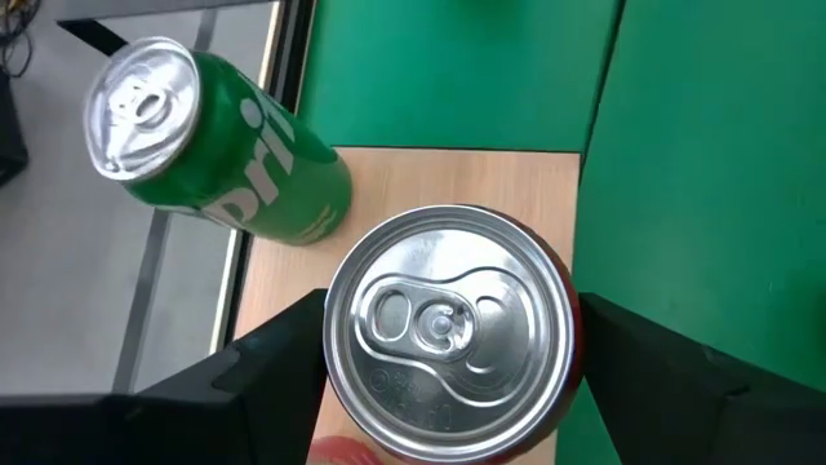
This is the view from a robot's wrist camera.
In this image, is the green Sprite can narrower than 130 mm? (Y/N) Y
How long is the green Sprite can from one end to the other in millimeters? around 124 mm
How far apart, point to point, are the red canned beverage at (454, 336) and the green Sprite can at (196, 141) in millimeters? around 117 mm
